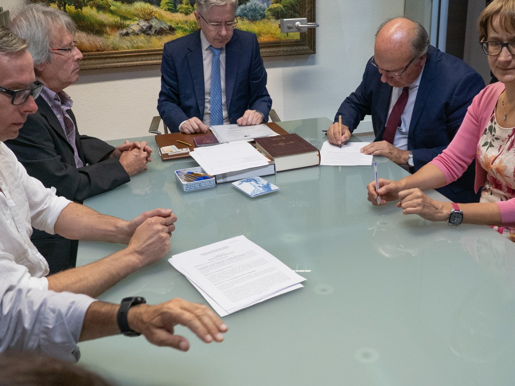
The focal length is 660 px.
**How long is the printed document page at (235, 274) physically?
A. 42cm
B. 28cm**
B

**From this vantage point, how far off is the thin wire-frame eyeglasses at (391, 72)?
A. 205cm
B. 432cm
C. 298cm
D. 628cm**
A

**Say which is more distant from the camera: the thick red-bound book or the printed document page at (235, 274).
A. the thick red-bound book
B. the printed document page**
A

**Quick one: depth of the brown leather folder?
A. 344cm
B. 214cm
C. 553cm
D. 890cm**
B

